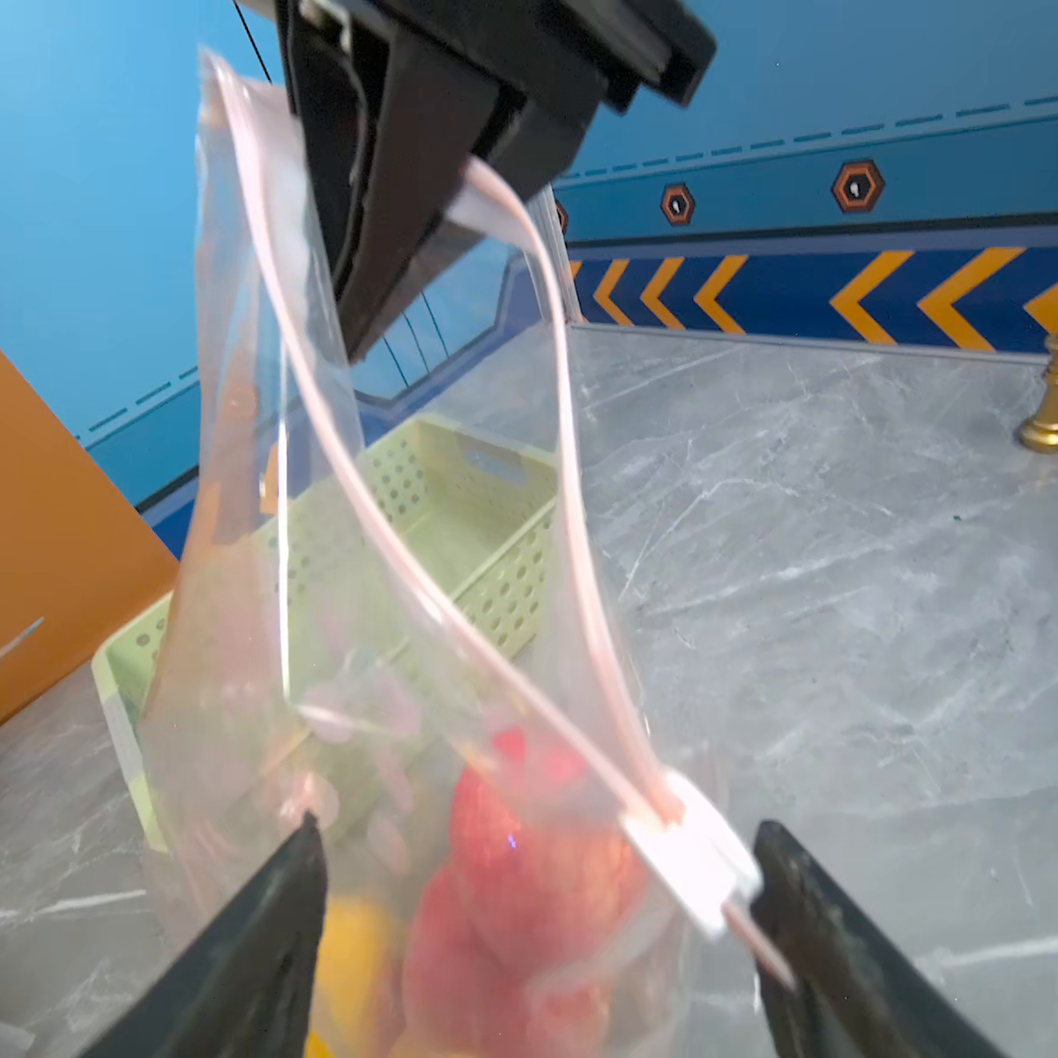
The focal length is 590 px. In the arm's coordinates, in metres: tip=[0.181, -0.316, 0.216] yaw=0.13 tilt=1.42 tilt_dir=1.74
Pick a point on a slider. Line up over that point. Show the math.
Slider: pixel (693, 860)
Spot straight below the gripper: below the picture
Gap right in the picture ≈ 0.023 m
Gap up in the picture ≈ -0.006 m (measured parallel to the ground, though from here the point appears above the landing spot)
Picture right, in the arm's axes = (cos(yaw), sin(yaw)) = (cos(0.13), sin(0.13)) = (0.992, 0.130)
Picture up, in the arm's axes = (-sin(yaw), cos(yaw)) = (-0.130, 0.992)
Move = gap right · picture right + gap up · picture up = 0.023 · (0.992, 0.130) + (-0.006) · (-0.130, 0.992) = (0.024, -0.003) m
Goal = tip + move = (0.181, -0.316) + (0.024, -0.003) = (0.205, -0.319) m
Distance to move = √(0.024² + (-0.003)²) = 0.024 m
Lined up already (within 0.02 m)? 0.024 ≥ 0.02, so no
